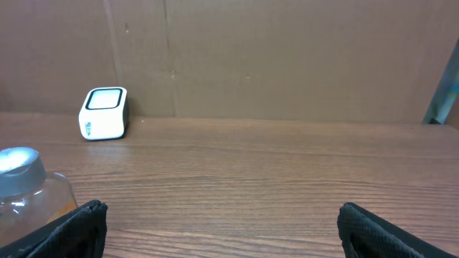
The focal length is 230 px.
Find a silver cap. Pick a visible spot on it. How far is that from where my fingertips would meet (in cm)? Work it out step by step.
Where the fingertips would meet: at (226, 213), depth ≈ 9.5 cm
Silver cap: at (23, 173), depth ≈ 16.5 cm
Ahead = object depth − fingertip depth = 16.5 − 9.5 = 7.0 cm
Right of the fingertips ≈ -14.6 cm
Down from the fingertips ≈ -0.3 cm
Distance = √(ahead² + right² + down²) = √(7.0² + (-14.6)² + (-0.3)²) = 16.2 cm
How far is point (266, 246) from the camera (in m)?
0.283
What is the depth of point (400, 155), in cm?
47.6
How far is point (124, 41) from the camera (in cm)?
57.1
